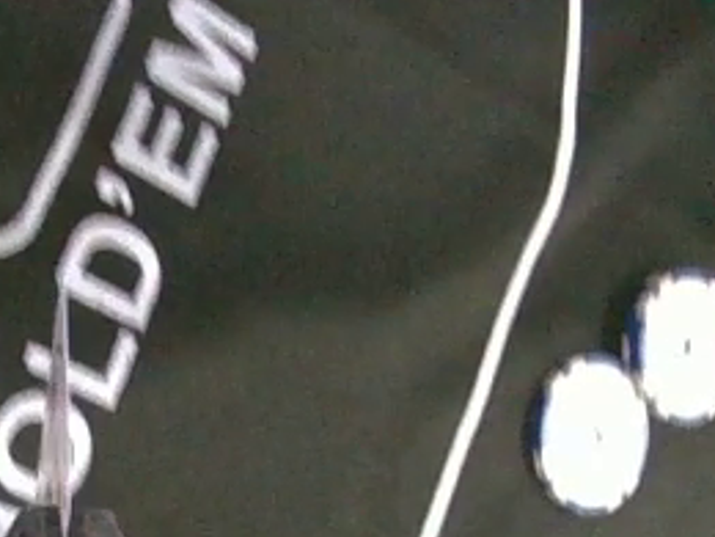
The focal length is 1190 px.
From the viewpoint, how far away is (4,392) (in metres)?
0.231

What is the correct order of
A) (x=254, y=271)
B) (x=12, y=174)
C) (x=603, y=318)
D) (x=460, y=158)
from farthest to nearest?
(x=603, y=318)
(x=460, y=158)
(x=254, y=271)
(x=12, y=174)

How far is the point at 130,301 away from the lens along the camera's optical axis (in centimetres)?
25.1

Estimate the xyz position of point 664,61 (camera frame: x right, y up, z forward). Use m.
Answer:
(0.080, 0.055, 0.357)

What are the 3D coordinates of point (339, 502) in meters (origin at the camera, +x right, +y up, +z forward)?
(-0.005, -0.055, 0.281)

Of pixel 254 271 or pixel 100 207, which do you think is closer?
pixel 100 207

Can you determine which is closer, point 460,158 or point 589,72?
point 460,158

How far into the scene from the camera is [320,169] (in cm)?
28.4

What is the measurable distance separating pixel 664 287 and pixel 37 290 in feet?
0.591

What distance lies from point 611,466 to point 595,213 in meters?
0.067

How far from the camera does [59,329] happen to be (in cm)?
23.8

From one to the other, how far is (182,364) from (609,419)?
0.421ft

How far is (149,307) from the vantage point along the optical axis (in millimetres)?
253

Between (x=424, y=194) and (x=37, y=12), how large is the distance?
0.107 meters

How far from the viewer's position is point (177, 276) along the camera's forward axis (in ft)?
0.847

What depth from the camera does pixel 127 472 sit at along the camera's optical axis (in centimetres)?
24.7

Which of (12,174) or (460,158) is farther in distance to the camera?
(460,158)

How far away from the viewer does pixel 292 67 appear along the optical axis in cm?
28.0

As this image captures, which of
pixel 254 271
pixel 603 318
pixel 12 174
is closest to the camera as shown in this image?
pixel 12 174

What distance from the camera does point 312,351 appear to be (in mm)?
279

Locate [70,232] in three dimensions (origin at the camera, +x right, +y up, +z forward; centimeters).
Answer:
(-6.0, 0.8, 24.3)

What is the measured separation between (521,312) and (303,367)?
0.224ft

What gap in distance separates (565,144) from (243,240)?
10.1 centimetres
